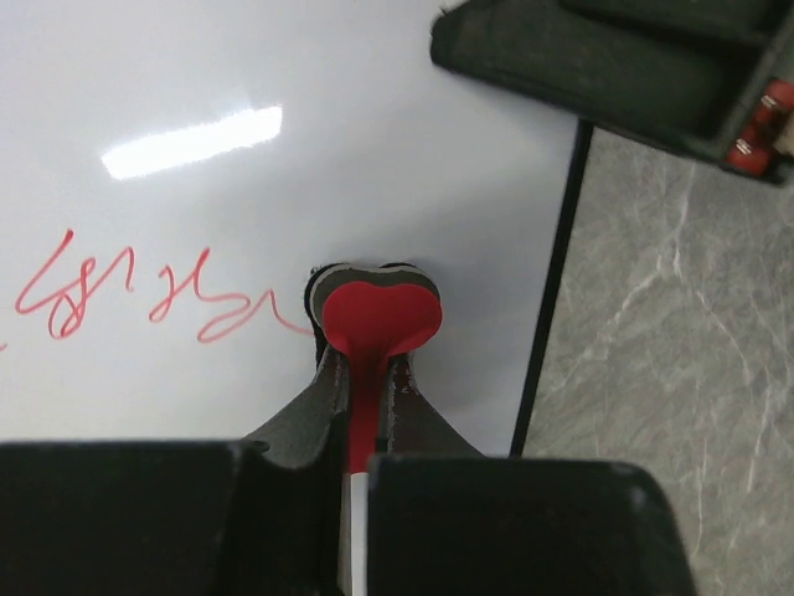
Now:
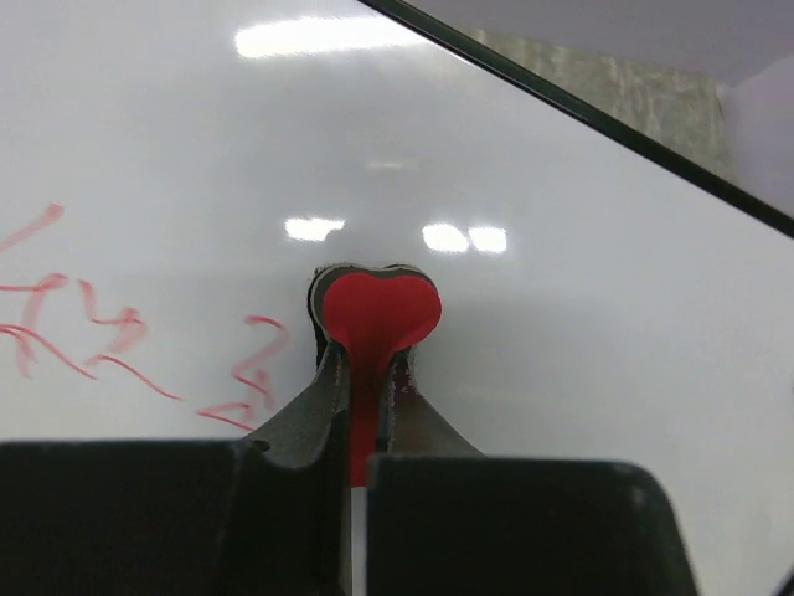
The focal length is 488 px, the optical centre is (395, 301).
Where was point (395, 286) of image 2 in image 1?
moved
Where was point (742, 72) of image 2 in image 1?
out of view
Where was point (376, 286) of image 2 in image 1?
moved
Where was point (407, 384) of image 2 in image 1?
on the gripper
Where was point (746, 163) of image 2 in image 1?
out of view
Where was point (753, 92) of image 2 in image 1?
out of view
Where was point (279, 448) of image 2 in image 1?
on the gripper
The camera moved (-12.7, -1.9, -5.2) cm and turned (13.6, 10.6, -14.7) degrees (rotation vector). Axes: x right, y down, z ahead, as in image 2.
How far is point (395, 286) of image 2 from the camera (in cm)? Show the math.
In image 1: it moved, so can't triangulate
Depth ≈ 13.4 cm
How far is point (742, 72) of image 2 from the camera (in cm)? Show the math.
In image 1: out of view, so can't triangulate
Depth ≈ 56.0 cm
